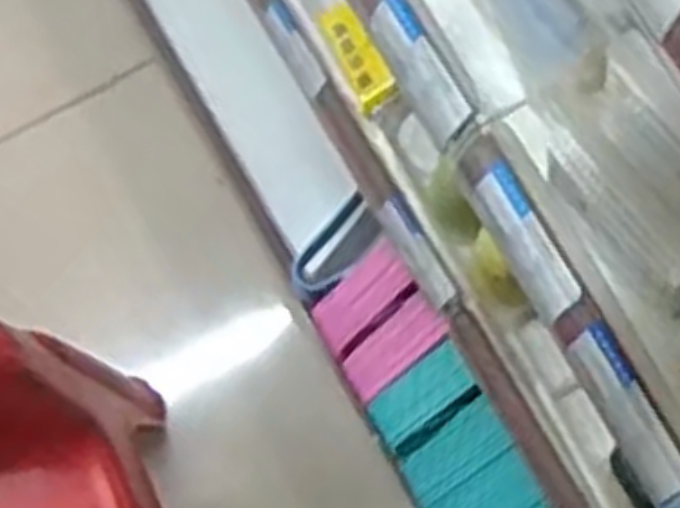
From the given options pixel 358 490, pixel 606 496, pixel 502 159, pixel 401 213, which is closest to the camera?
pixel 502 159

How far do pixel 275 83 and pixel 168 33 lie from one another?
4.92 inches

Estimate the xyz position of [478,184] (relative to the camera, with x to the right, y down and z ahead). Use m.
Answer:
(0.069, -0.034, 0.645)

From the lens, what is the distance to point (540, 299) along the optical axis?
2.024ft

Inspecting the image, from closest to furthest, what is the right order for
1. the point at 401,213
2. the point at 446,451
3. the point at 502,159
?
the point at 502,159, the point at 401,213, the point at 446,451

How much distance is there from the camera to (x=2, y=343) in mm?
982

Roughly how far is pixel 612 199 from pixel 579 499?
0.363 meters

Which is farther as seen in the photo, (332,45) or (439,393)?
(439,393)

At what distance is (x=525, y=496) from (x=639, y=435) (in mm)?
481

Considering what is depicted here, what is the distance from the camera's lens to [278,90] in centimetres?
145.0

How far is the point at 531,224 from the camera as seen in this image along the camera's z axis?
621 millimetres

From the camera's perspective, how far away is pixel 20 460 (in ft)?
3.485

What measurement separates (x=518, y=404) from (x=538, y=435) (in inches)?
1.02

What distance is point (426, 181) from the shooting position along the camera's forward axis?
3.050 feet

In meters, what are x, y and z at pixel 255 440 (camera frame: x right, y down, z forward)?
(-0.093, 0.206, 1.422)

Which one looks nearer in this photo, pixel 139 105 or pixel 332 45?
pixel 332 45

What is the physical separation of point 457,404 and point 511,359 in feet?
0.766

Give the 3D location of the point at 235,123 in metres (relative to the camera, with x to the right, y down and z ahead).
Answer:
(-0.115, -0.143, 1.468)

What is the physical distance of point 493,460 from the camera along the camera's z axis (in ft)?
3.577

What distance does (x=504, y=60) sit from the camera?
2.079 feet

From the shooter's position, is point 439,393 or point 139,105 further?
point 139,105

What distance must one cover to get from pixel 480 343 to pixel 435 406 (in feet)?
0.683

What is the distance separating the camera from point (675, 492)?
0.589 metres
